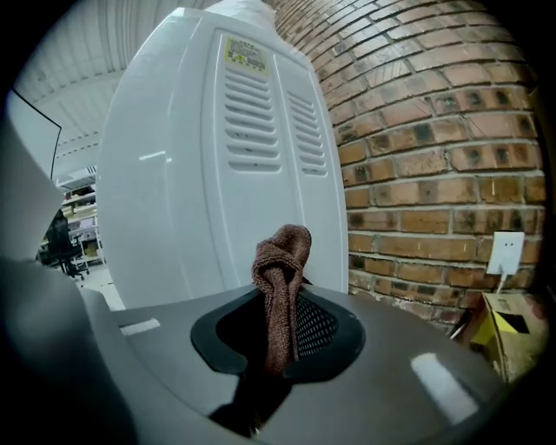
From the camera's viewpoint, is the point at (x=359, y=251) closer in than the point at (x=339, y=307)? No
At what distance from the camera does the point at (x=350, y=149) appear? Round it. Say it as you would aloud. Thirty centimetres
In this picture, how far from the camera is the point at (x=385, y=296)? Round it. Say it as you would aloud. Twenty-eight centimetres
